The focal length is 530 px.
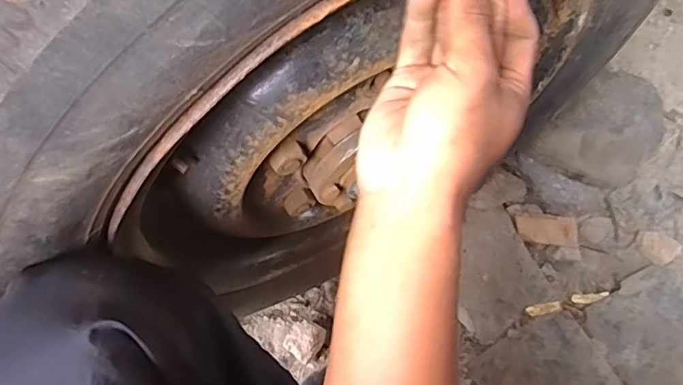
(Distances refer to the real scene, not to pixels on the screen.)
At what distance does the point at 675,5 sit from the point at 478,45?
1.026 m

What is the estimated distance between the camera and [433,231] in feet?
0.867

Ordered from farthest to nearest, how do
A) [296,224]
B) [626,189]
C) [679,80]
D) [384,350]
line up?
[679,80]
[626,189]
[296,224]
[384,350]

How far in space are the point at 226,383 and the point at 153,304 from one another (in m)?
0.105

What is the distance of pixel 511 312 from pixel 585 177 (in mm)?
242

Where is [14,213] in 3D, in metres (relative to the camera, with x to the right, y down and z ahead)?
(-0.151, 0.010, 0.243)

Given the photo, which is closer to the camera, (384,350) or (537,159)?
(384,350)

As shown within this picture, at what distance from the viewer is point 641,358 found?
2.431 feet

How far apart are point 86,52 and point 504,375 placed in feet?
2.276

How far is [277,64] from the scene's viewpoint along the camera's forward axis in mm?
337

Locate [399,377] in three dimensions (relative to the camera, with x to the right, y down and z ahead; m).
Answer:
(0.030, 0.096, 0.273)

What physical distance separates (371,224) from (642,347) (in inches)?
25.75

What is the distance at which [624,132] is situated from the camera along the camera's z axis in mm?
772

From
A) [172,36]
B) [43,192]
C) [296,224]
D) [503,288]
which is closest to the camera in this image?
[172,36]

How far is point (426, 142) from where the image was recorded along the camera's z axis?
262 mm

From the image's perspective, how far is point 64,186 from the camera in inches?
9.69

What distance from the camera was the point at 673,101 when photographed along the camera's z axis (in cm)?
95.4

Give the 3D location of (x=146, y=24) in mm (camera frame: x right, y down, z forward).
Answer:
(-71, -61, 192)

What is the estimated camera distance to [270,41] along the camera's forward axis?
0.851 feet

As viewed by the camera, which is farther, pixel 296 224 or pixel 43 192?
pixel 296 224

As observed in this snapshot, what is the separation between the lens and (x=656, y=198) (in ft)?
2.823

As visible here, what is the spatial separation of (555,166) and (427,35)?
0.607 meters

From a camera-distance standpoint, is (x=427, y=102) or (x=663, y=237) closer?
(x=427, y=102)
